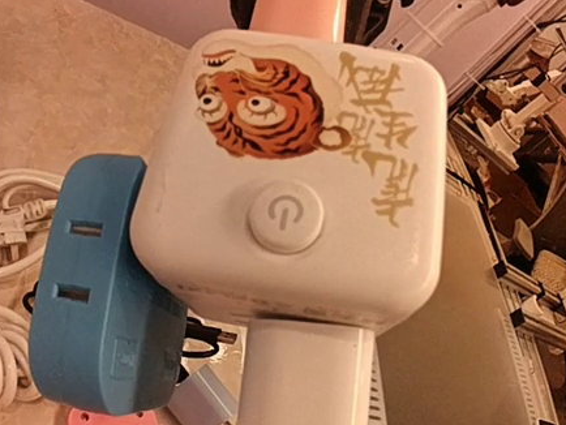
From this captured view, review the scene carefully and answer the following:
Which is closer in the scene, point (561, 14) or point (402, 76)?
point (402, 76)

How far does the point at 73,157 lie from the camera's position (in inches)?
16.24

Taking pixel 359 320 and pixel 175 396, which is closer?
pixel 359 320

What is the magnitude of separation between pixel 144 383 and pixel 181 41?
678 mm

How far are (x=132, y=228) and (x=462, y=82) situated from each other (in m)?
0.82

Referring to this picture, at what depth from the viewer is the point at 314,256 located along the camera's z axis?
76 millimetres

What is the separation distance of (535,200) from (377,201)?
417.9cm

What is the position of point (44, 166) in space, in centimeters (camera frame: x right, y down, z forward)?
(-21.8, -4.5, 38.4)

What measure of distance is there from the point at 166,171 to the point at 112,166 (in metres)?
0.02

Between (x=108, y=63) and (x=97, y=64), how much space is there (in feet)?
0.06

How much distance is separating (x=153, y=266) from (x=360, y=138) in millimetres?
44

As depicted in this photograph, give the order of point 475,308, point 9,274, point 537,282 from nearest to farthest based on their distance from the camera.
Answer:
point 9,274, point 475,308, point 537,282

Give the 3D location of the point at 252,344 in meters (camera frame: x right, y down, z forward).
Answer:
(-0.006, 0.026, 0.090)

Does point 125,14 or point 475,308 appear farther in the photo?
point 475,308

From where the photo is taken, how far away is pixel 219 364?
0.37 metres

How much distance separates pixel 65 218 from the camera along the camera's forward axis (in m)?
0.09

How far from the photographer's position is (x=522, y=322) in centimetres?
74.5

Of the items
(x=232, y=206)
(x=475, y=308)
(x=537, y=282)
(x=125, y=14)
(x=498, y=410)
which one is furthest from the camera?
(x=537, y=282)

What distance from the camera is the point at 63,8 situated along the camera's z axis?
546 mm

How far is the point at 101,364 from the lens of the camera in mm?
79

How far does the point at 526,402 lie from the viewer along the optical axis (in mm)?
629

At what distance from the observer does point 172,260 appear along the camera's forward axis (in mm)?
77

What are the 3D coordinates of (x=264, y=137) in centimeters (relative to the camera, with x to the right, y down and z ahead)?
(-0.3, -1.4, 8.3)
